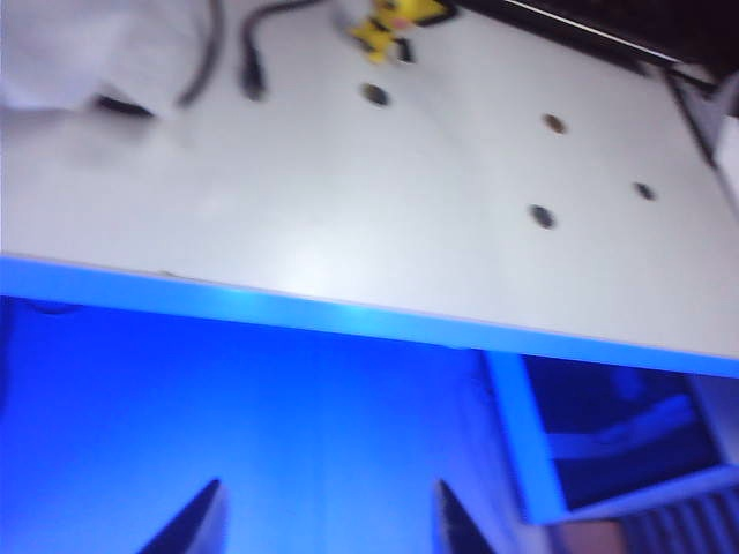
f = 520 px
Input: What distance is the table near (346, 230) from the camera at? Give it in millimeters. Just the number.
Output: 255
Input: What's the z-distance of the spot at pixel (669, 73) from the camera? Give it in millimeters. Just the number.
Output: 649
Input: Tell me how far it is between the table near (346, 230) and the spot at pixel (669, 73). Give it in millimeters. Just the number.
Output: 589
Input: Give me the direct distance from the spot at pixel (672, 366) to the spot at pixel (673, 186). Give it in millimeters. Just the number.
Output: 217
